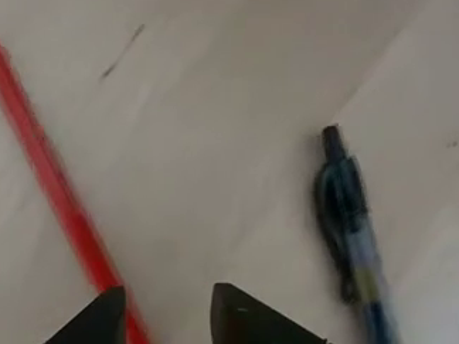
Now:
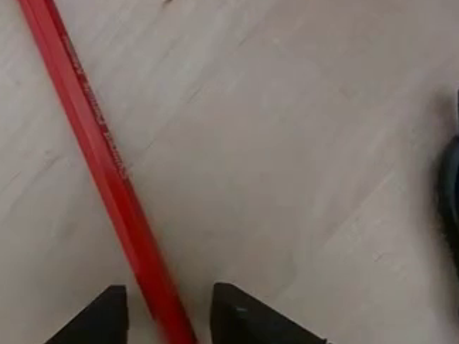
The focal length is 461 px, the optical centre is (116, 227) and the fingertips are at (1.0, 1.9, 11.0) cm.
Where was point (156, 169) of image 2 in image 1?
[103, 203]
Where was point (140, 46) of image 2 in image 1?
[86, 111]
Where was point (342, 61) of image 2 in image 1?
[237, 115]
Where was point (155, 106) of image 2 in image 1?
[99, 156]
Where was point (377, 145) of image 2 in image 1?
[269, 172]
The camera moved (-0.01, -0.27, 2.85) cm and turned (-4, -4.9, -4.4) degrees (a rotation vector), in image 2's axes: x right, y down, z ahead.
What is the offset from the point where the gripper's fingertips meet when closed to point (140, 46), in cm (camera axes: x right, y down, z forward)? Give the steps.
Same point in image 1: (86, 111)
Lens distortion: small
Corrected for the turn = (86, 111) rotated by (4, 4.9, 4.4) degrees = (136, 76)
Parallax in y = 76 - 46 = 30 px
Pixels from centre = 76 - 227 = -151 px
Depth = (focal length · move down - pixels from centre · move ahead) / parallax = (461 · (-0.27) - (-151) · 2.85) / 30 = (-124.47 - (-430.35)) / 30 = 305.88 / 30 = 10.2 cm
Right of the camera = (x - centre x) · depth / focal length = (140 - 116) · 10.2 / 461 = 0.5 cm
Down from the camera = (y - centre y) · depth / focal length = (46 - 227) · 10.2 / 461 = -4.0 cm
Offset = (right, down, depth) - fingertips = (0.5, -4.0, 10.2) - (1.0, 1.9, 11.0) = (-0.5, -5.9, -0.8) cm
Between the fingers? no
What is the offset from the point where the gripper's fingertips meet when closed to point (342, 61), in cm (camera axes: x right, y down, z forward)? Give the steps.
Same point in image 1: (237, 115)
Lens distortion: small
Corrected for the turn = (237, 115) rotated by (4, 4.9, 4.4) degrees = (293, 88)
Parallax in x = 293 - 342 = -49 px
Pixels from centre = 293 - 116 = 177 px
Depth = (focal length · move right - pixels from centre · move ahead) / parallax = (461 · (-0.01) - 177 · 2.85) / (-49) = (-4.61 - 504.45) / (-49) = -509.06 / (-49) = 10.4 cm
Right of the camera = (x - centre x) · depth / focal length = (342 - 116) · 10.4 / 461 = 5.1 cm
Down from the camera = (y - centre y) · depth / focal length = (61 - 227) · 10.4 / 461 = -3.7 cm
Offset = (right, down, depth) - fingertips = (5.1, -3.7, 10.4) - (1.0, 1.9, 11.0) = (4.1, -5.6, -0.6) cm
Between the fingers? no
